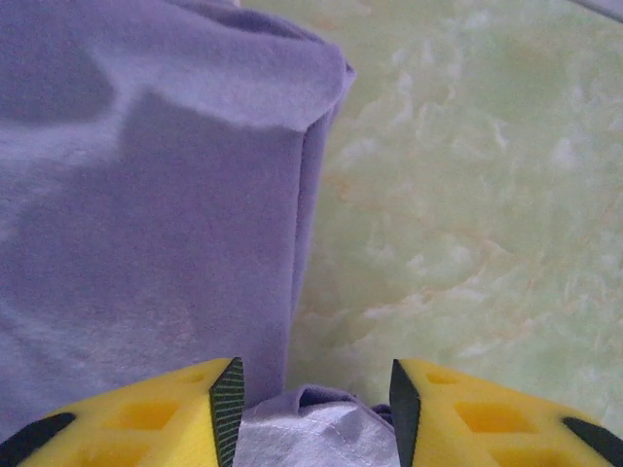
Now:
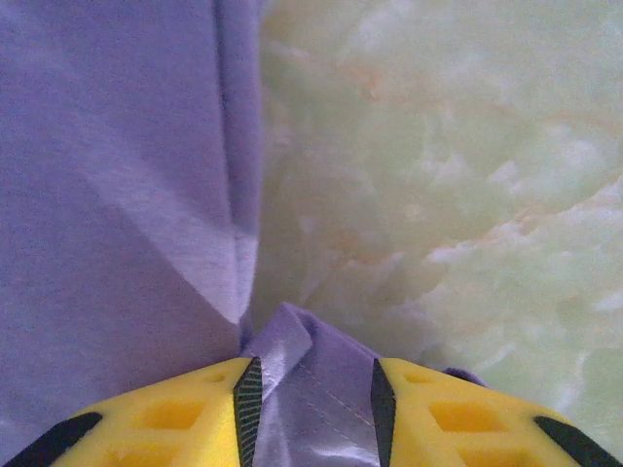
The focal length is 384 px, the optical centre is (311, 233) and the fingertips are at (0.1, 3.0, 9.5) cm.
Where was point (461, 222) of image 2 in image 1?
[387, 291]
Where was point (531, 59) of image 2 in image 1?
[438, 191]
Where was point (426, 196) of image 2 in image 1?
[367, 271]
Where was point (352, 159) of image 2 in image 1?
[323, 241]
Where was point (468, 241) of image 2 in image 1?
[390, 305]
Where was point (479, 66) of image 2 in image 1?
[409, 190]
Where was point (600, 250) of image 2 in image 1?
[466, 317]
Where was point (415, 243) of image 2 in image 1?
[356, 303]
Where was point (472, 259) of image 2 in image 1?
[391, 317]
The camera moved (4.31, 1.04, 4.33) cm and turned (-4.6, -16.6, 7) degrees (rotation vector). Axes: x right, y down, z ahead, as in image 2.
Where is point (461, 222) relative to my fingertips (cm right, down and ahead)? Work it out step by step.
Same point in image 1: (387, 291)
Lens distortion: small
With the camera's turn undone = (387, 291) rotated by (4.6, 16.6, -7) degrees = (518, 246)
Disparity in x = 518 − 461 = 57 px
Pixels from centre = 518 − 311 = 207 px
Depth = (focal length × move right − pixels from centre × move ahead) / disparity = (384 × 4.31 − 207 × 4.33) / 57 = (1655.04 − 896.31) / 57 = 758.73 / 57 = 13.3 cm
Right of the camera = (x − centre x) × depth / focal length = (461 − 311) × 13.3 / 384 = 5.2 cm
Down from the camera = (y − centre y) × depth / focal length = (222 − 233) × 13.3 / 384 = -0.4 cm
Offset = (right, down, depth) − fingertips = (5.2, -0.4, 13.3) − (0.1, 3.0, 9.5) = (5.1, -3.4, 3.8) cm
If I closed now, would that point be between the fingertips? no
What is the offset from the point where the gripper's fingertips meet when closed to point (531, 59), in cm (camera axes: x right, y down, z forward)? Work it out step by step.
Same point in image 1: (438, 191)
Lens distortion: small
With the camera's turn undone = (438, 191) rotated by (4.6, 16.6, -7) degrees = (572, 125)
Disparity in y = 125 − 59 = 66 px
Pixels from centre = 125 − 233 = -108 px
Depth = (focal length × move down − pixels from centre × move ahead) / disparity = (384 × 1.04 − (-108) × 4.33) / 66 = (399.36 − (-467.64)) / 66 = 867 / 66 = 13.1 cm
Right of the camera = (x − centre x) × depth / focal length = (531 − 311) × 13.1 / 384 = 7.5 cm
Down from the camera = (y − centre y) × depth / focal length = (59 − 233) × 13.1 / 384 = -5.9 cm
Offset = (right, down, depth) − fingertips = (7.5, -5.9, 13.1) − (0.1, 3.0, 9.5) = (7.4, -8.9, 3.6) cm
If I closed now, would that point be between the fingertips? no
